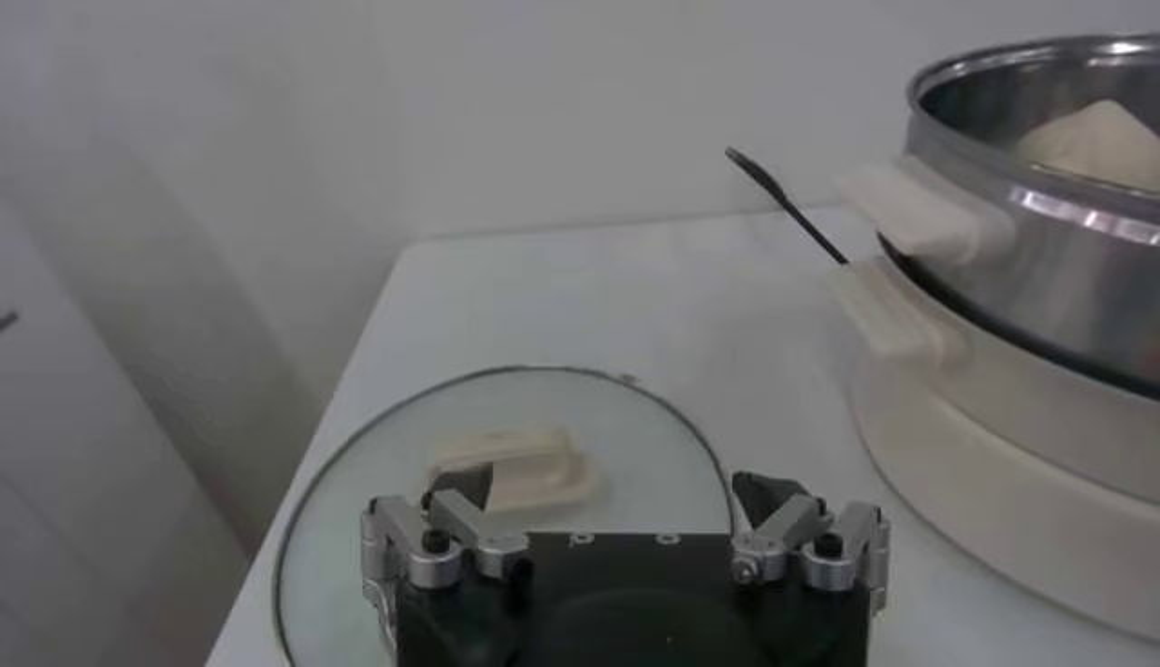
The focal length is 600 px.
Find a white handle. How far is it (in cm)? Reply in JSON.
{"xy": [932, 218], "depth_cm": 26.0}
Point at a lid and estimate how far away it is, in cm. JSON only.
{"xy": [662, 484], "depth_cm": 39.0}
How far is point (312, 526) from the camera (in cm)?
37.6
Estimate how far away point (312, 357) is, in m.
0.78
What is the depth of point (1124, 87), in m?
0.36
